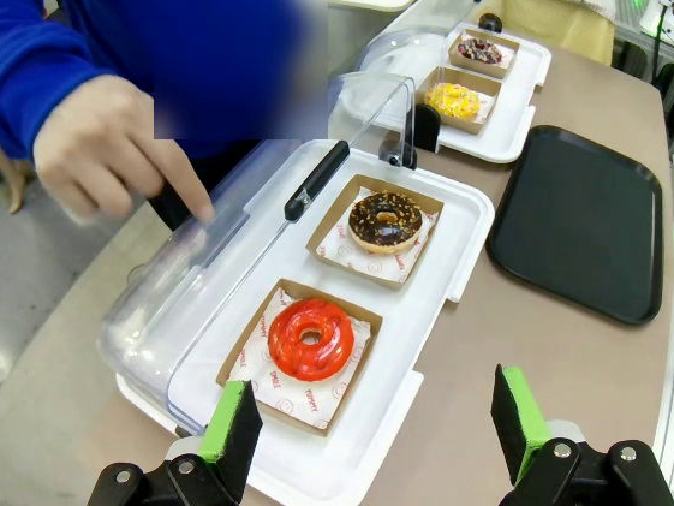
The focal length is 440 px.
Can you see whether the spot at pixel (317,499) or the spot at pixel (542,59) is farther from the camera?
That would be the spot at pixel (542,59).
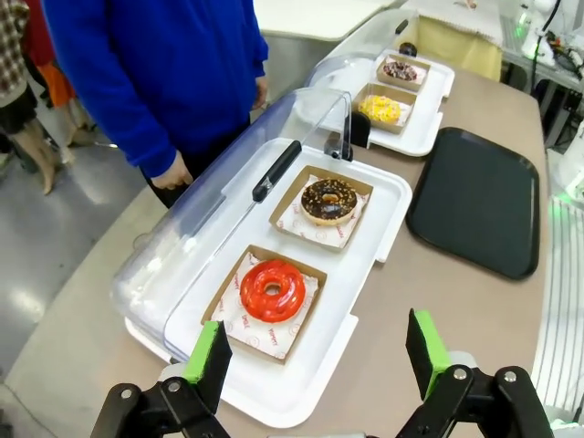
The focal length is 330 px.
Can you see whether the spot at pixel (302,311) or the spot at pixel (462,115) is farther from the camera?
That would be the spot at pixel (462,115).
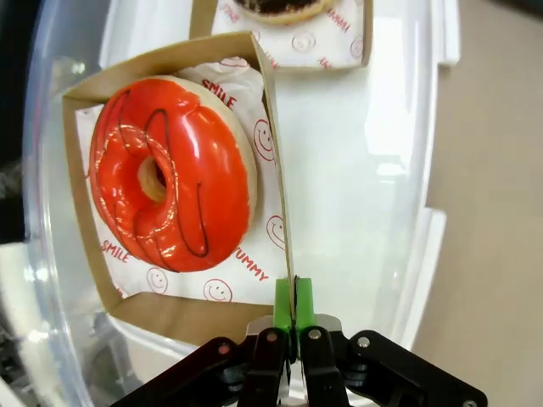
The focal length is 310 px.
Can you see whether the spot at pixel (190,174) or the spot at pixel (333,153) is farther from the camera?
That would be the spot at pixel (333,153).
